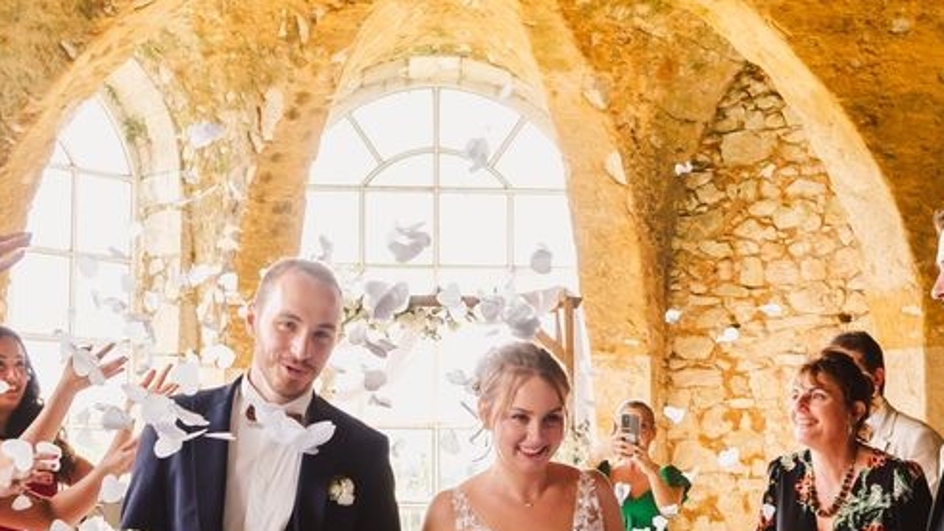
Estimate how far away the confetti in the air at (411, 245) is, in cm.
430.5
